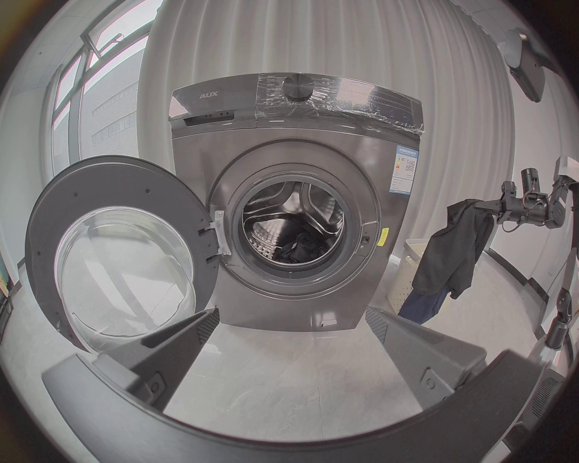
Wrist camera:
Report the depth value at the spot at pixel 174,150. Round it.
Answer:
around 30 cm
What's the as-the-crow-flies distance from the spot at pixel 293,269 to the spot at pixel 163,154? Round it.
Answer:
around 100 cm
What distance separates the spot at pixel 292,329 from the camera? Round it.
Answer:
around 59 cm
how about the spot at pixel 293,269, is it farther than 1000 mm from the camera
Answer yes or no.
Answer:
no
